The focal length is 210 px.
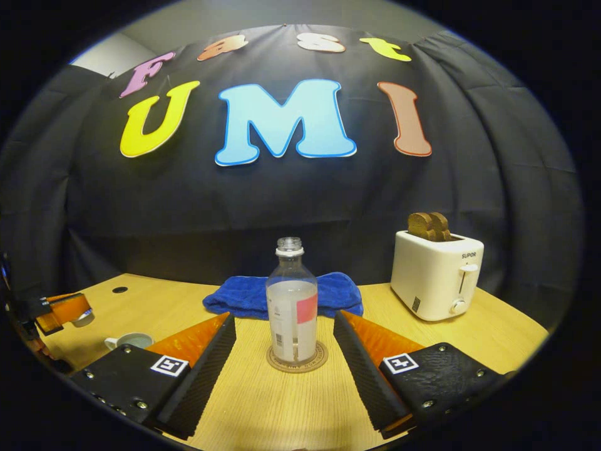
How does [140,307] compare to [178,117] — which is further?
[178,117]

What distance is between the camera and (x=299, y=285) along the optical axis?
0.18 meters

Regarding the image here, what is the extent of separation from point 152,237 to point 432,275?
0.66 metres

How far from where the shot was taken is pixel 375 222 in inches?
18.07

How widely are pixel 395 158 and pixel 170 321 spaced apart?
66.2 cm

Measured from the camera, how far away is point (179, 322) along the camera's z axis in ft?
0.92

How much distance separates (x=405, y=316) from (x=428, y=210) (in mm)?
320

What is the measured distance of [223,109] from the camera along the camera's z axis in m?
0.43

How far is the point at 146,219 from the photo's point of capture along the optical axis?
44.8cm

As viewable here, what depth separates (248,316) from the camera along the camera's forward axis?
0.32 m

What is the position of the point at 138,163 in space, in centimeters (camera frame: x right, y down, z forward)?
(-48.7, -22.2, 43.1)

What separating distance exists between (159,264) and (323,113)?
2.170 ft

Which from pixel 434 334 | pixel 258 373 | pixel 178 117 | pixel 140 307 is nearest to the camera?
pixel 258 373

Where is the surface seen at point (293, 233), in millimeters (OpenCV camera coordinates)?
(-16, 22, 456)

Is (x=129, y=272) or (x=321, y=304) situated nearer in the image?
(x=321, y=304)

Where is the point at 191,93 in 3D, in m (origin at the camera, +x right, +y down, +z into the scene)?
(-0.333, -0.487, 0.425)

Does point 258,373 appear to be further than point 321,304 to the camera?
No

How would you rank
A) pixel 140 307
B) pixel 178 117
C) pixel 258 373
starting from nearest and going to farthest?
pixel 258 373, pixel 140 307, pixel 178 117

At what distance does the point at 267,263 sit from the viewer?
46.5 centimetres

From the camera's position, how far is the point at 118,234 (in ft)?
1.50

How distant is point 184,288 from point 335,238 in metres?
0.42

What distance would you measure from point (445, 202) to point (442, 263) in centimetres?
32.8

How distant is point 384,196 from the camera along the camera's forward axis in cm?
45.4
